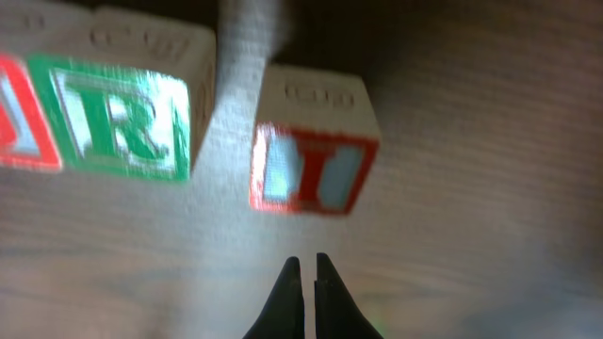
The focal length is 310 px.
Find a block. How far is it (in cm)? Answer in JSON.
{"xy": [317, 135], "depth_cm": 6.8}
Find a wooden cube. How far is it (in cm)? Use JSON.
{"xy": [34, 20], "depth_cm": 6.7}
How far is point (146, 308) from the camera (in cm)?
19.9
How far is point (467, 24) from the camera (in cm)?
8.2
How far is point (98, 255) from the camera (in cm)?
15.6
